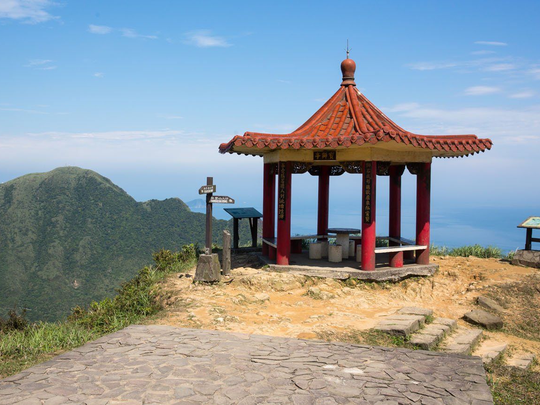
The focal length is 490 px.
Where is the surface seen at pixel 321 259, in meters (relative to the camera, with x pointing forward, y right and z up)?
(13.13, 1.37, -1.53)

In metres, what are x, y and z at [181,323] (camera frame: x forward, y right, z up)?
(8.34, -1.50, -2.04)

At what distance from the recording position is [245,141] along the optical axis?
10.6 m

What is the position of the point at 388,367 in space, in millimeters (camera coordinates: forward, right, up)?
(6371, 1542, -2138)

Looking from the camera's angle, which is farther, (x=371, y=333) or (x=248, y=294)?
(x=248, y=294)

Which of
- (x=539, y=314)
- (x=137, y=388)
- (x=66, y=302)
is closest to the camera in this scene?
(x=137, y=388)

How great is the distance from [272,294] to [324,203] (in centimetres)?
516

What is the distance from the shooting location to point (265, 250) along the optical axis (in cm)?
1355

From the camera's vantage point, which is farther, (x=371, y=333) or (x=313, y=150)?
(x=313, y=150)

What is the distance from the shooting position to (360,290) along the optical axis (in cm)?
1088

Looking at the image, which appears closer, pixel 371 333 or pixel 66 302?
pixel 371 333

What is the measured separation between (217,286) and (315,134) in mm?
4106

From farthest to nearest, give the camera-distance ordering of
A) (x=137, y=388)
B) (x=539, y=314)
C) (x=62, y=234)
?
1. (x=62, y=234)
2. (x=539, y=314)
3. (x=137, y=388)

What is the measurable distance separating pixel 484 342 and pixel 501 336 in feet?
2.21

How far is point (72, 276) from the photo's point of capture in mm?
37880

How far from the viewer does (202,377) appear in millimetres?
5974

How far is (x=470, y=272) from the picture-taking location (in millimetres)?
12525

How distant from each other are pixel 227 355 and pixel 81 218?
43.2 m

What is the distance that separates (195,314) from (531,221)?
10044 mm

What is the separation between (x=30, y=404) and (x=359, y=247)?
924 cm

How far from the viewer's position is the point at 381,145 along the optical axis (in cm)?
1103

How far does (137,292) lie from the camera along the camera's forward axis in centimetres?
992

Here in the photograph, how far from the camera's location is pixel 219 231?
38199 millimetres
